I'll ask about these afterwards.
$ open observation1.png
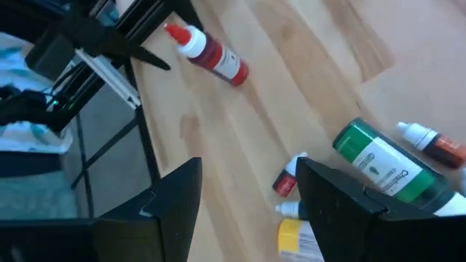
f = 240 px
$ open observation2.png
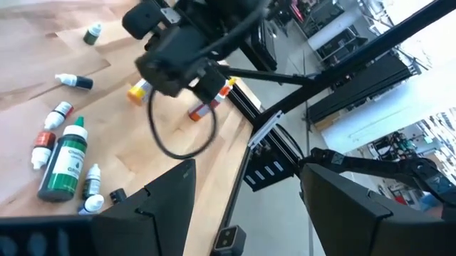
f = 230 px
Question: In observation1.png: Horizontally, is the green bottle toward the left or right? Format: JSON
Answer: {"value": "right"}

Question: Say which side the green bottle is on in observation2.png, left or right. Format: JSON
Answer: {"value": "left"}

